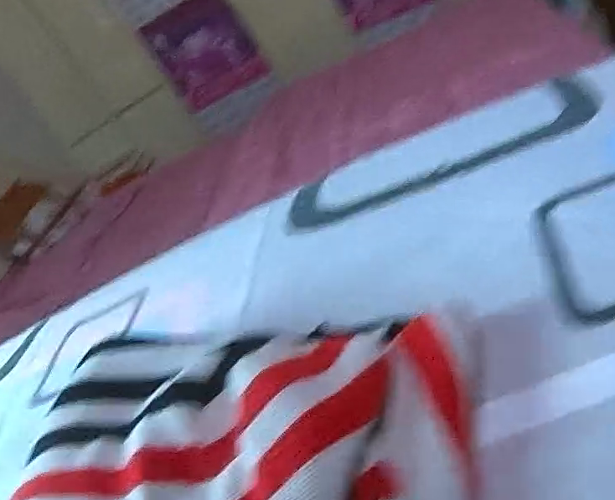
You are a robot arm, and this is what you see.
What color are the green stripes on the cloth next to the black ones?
They're red, not green.
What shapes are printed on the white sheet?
Gray rounded rectangle outlines
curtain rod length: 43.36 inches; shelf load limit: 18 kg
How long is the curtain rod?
The curtain rod is 43.36 inches long.
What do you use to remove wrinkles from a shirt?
An iron
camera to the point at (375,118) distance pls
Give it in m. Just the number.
1.32
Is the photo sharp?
No, it is blurry, as if the camera was moving.
